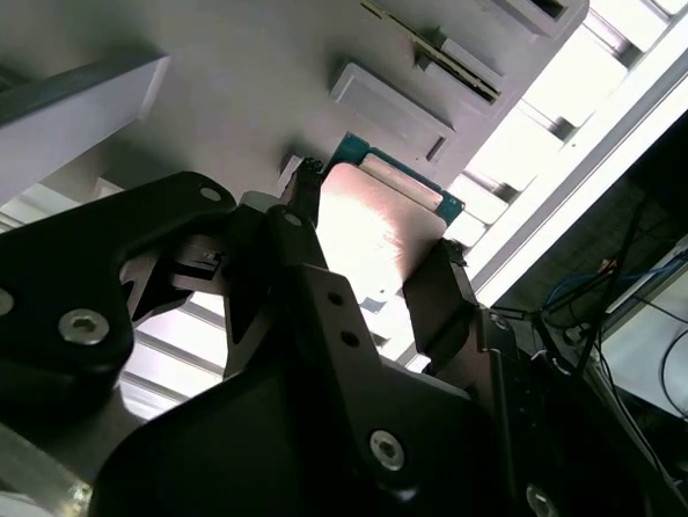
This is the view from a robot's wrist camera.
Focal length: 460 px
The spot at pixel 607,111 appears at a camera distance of 22cm.
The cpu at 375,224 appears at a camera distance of 14cm.
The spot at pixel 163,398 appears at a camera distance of 32cm.
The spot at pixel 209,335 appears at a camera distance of 29cm.
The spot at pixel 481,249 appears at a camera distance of 26cm.
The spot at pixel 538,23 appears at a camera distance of 17cm.
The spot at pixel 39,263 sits 7cm from the camera.
